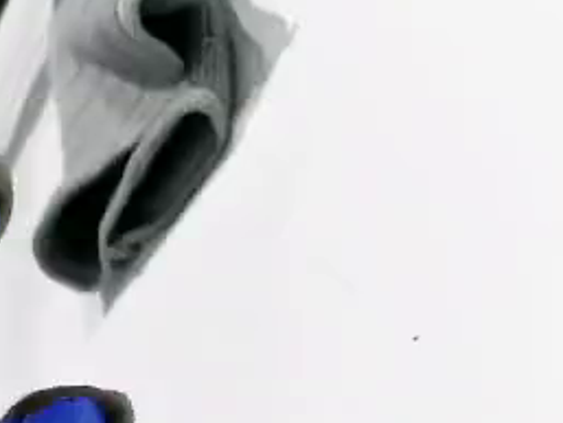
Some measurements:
Looking at this photo, what's the depth of the spot at pixel [526, 239], in centimetres? 15.7 cm
Looking at this photo, what's the depth of the spot at pixel [152, 154], in centimetres? 26.9 cm
Looking at this photo, what's the depth of the spot at pixel [128, 86], in centimetres? 28.7 cm
Looking at this photo, what's the depth of the spot at pixel [305, 93], in centimetres? 23.4 cm
Looking at this photo, what's the depth of the spot at pixel [362, 180], in centimetres? 20.1 cm
Looking at this photo, what's the depth of the spot at pixel [268, 279], in centimetres? 21.6 cm
In this image, is the spot at pixel [355, 156] over 50 cm away from the camera? no
